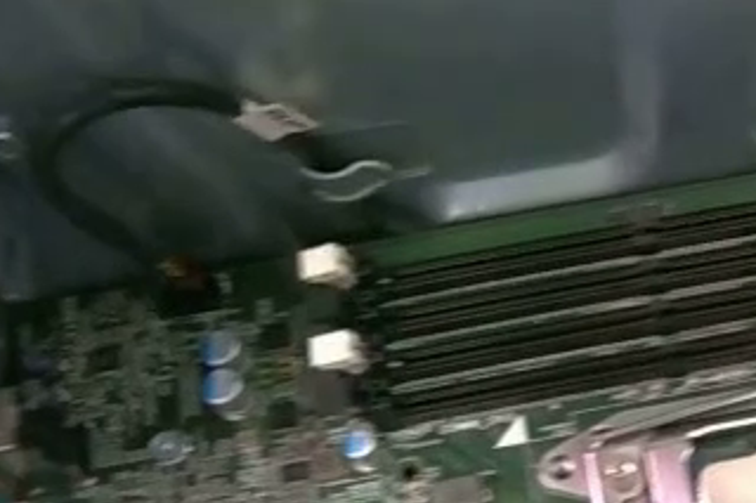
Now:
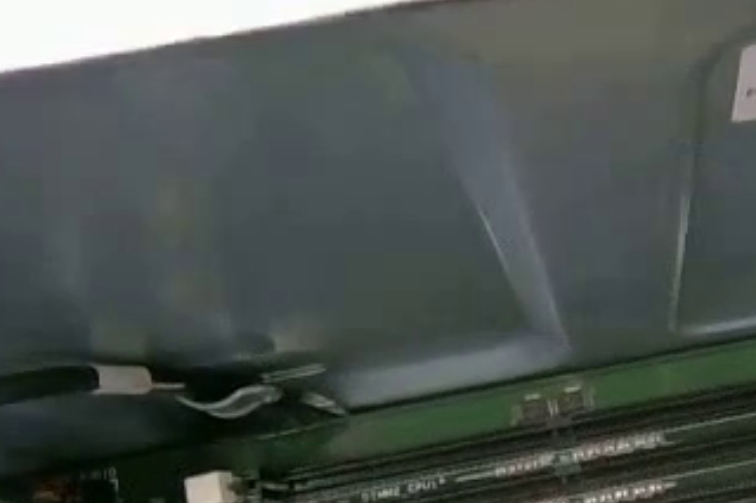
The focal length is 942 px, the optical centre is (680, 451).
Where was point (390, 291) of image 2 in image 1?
[516, 12]
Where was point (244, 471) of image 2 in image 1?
[348, 272]
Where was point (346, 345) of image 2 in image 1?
[460, 113]
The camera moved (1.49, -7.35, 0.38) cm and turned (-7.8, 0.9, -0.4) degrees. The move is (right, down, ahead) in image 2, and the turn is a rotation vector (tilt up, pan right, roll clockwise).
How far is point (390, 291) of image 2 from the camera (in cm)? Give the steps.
Match in image 1: (516, 12)
Lens distortion: small
Corrected for the turn = (516, 12) rotated by (7.8, -0.9, 0.4) degrees = (491, -159)
Parallax in y = -159 − 291 = -450 px
Pixels from centre = -159 − 451 = -610 px
Depth = (focal length × move down − pixels from centre × move ahead) / parallax = (942 × (-7.35) − (-610) × 0.38) / (-450) = (-6923.7 − (-231.8)) / (-450) = -6691.9 / (-450) = 14.9 cm
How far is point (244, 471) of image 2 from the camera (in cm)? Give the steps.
Match in image 1: (348, 272)
Lens distortion: small
Corrected for the turn = (348, 272) rotated by (7.8, -0.9, 0.4) degrees = (321, 131)
Parallax in y = 131 − 471 = -340 px
Pixels from centre = 131 − 451 = -320 px
Depth = (focal length × move down − pixels from centre × move ahead) / parallax = (942 × (-7.35) − (-320) × 0.38) / (-340) = (-6923.7 − (-121.6)) / (-340) = -6802.1 / (-340) = 20.0 cm
